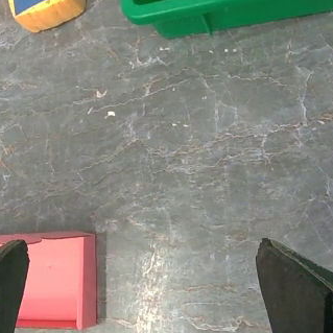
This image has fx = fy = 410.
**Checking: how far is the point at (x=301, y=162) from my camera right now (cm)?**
It's about 32.3 centimetres away.

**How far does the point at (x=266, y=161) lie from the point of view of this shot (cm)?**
I'd estimate 33.1 centimetres.

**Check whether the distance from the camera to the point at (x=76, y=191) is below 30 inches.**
Yes.

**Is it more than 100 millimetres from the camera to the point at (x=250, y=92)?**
Yes.

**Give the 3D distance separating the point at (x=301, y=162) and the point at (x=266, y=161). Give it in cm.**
Somewhere around 2.6 centimetres.

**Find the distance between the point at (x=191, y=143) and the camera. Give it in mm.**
The camera is 355 millimetres from the point at (x=191, y=143).

